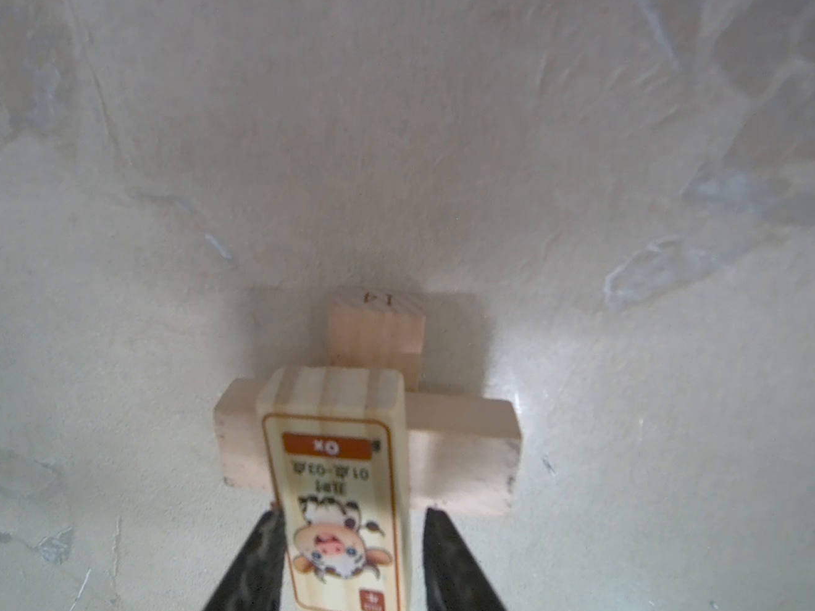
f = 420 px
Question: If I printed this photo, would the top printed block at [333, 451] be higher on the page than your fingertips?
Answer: Yes.

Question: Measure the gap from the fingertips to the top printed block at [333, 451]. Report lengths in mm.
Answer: Approximately 25 millimeters.

